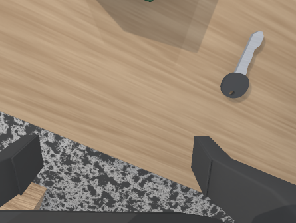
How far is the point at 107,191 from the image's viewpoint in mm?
1402

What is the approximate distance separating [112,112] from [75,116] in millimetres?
33

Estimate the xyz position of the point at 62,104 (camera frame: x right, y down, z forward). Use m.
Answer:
(-0.074, -0.006, 0.152)

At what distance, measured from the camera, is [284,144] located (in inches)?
6.82

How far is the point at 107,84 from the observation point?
147mm

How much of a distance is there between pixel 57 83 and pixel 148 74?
7.4 centimetres

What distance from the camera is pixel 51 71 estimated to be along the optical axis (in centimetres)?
14.1

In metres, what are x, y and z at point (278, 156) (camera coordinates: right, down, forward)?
(0.116, 0.040, 0.178)

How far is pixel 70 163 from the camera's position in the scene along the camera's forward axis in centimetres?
129.7

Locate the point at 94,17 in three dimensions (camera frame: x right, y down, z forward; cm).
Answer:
(-3.9, -6.8, 12.8)

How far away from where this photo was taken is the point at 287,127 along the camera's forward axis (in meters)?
0.17

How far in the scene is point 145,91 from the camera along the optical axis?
0.15m

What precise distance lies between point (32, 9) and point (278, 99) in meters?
0.20

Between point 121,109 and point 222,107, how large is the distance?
8.4 cm

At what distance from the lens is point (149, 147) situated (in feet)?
0.56

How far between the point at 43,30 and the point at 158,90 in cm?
10.0

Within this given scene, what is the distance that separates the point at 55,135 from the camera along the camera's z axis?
3.966 feet
